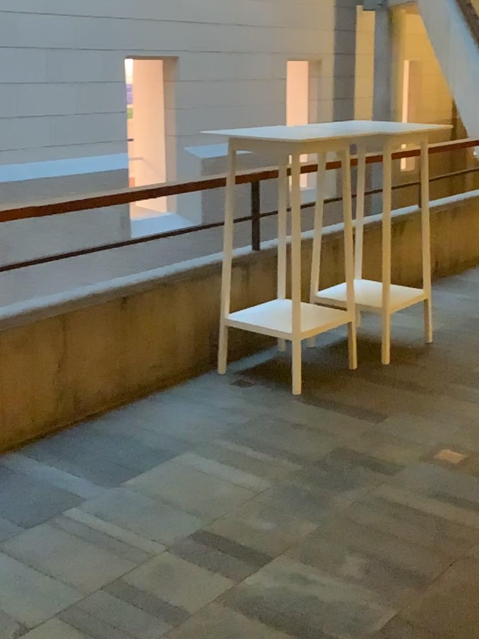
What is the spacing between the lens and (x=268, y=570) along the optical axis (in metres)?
2.87

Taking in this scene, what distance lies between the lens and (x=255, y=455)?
3.68 meters

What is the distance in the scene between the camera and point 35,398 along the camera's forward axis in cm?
390

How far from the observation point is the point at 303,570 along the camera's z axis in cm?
287

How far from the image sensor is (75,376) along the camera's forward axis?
13.3 feet

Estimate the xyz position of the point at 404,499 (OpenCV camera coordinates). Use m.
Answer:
(0.58, 0.63, 3.29)

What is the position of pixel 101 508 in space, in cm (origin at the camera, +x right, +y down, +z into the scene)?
(-46, 63, 327)

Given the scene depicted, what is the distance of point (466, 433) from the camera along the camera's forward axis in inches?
151

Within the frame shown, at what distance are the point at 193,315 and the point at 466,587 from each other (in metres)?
2.19

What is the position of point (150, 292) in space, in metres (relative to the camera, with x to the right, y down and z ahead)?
(-0.41, -0.12, 4.36)

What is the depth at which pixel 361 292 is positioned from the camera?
485cm

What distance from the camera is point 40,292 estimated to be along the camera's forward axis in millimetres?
4029

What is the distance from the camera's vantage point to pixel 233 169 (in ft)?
14.4

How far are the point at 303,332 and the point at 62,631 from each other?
2.20 m
